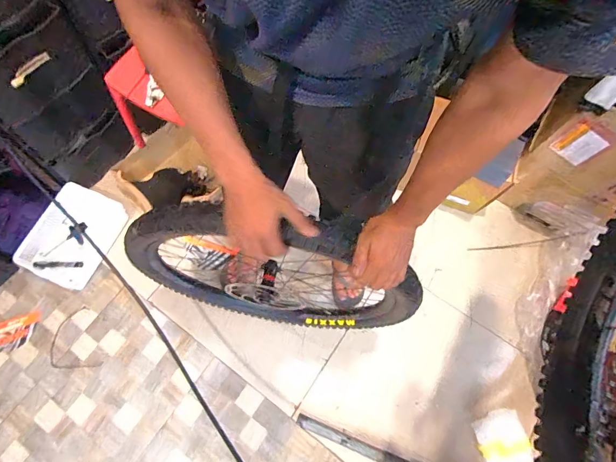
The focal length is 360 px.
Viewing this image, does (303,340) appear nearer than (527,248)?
Yes

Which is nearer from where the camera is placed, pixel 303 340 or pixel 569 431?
pixel 569 431

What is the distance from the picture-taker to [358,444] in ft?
3.461

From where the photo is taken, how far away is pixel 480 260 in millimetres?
1357

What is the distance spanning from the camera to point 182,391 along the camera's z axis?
106.7 centimetres

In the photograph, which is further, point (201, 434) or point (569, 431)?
point (201, 434)

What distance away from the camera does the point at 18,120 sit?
86.5 centimetres

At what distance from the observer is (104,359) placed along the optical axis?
1.077 meters

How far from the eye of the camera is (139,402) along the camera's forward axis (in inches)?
41.13

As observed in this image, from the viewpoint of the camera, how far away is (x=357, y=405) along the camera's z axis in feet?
3.608

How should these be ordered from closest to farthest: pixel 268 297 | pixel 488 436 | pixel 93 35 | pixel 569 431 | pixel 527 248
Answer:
1. pixel 569 431
2. pixel 268 297
3. pixel 93 35
4. pixel 488 436
5. pixel 527 248

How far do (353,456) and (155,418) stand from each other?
600mm

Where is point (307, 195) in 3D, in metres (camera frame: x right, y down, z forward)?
(-0.009, -0.130, 1.292)

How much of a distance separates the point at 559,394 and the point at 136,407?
3.450 ft

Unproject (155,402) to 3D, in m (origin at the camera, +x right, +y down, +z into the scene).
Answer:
(-0.472, 0.527, 1.048)

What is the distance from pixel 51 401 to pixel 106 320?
27.3 centimetres

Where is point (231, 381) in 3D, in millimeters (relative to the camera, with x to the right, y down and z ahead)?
(-245, 476, 1102)

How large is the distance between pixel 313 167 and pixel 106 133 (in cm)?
89.1

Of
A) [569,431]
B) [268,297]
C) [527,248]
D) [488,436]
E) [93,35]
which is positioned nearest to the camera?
[569,431]

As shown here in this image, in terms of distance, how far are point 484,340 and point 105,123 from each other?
58.25 inches

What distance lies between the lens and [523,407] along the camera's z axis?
1.128 m

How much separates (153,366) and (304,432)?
51.1 cm

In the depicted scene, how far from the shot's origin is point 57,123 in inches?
39.51
